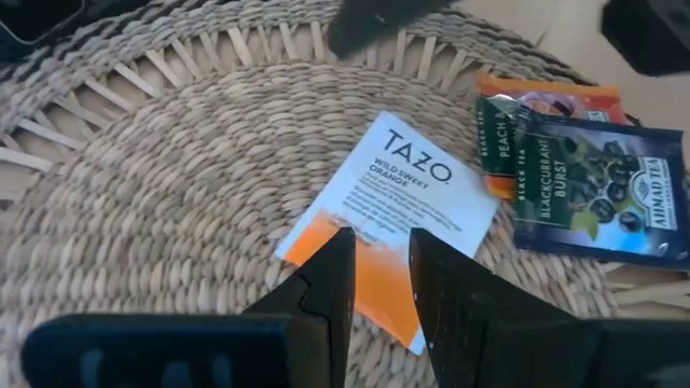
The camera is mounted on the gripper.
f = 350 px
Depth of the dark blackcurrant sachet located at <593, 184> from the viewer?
0.15 m
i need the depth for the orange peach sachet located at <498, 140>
0.16 m
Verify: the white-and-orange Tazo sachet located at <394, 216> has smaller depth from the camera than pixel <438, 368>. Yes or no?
no
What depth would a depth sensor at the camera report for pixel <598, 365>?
0.04 m
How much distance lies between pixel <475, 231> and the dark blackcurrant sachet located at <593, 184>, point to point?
0.06 m
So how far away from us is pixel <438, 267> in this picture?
0.08 m
